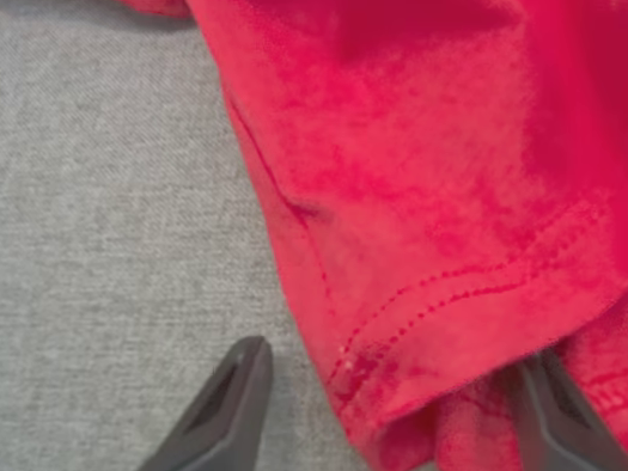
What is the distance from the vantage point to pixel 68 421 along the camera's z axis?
0.111 metres

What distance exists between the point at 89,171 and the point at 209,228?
3.6 cm

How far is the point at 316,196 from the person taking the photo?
0.103 meters

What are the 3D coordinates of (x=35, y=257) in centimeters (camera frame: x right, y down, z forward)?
(-6.0, 0.5, 13.1)

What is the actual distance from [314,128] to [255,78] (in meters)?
0.015

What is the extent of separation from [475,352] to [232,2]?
0.083 m

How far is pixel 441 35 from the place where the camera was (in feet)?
0.349

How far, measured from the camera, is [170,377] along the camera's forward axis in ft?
0.360

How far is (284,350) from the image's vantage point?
4.17 inches

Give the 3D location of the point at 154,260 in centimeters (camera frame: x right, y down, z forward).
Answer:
(-3.2, 0.5, 12.2)

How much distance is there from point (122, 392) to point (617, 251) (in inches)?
3.58

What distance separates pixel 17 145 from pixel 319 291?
3.71 inches

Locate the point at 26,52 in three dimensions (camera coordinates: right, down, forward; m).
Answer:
(-0.076, -0.048, 0.168)

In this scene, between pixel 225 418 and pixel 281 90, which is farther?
pixel 281 90

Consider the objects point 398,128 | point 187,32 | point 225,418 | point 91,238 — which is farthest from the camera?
point 187,32

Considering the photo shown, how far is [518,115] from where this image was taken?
0.323 ft

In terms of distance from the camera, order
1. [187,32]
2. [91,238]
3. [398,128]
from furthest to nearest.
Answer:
1. [187,32]
2. [91,238]
3. [398,128]

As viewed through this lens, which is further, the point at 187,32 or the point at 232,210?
the point at 187,32

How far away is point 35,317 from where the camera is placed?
12.4cm

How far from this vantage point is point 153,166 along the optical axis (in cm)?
13.5

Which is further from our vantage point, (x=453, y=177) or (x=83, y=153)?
(x=83, y=153)

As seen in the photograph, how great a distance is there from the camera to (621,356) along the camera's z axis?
0.285ft

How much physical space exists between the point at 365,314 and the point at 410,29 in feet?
0.177
